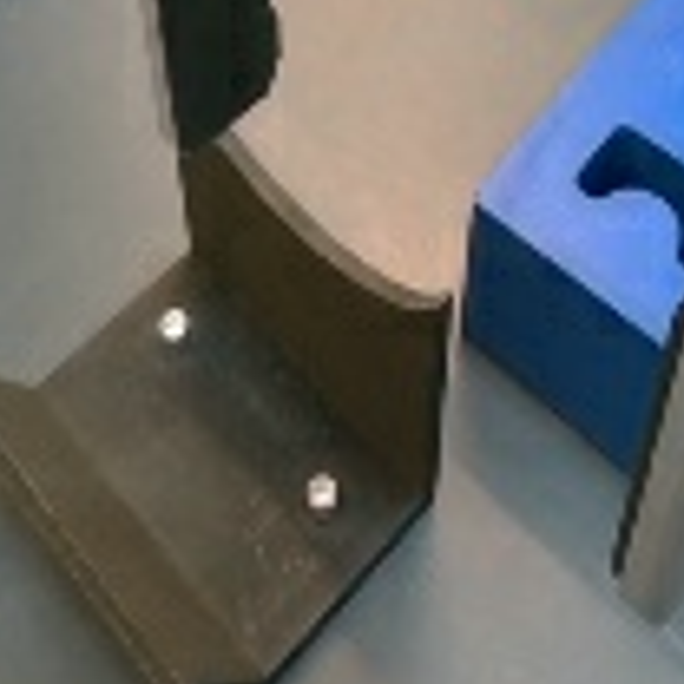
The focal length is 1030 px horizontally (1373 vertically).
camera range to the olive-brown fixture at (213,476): 34 cm
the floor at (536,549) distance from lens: 33 cm
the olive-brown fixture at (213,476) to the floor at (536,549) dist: 11 cm
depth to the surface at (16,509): 34 cm
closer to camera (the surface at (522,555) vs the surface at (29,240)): the surface at (522,555)
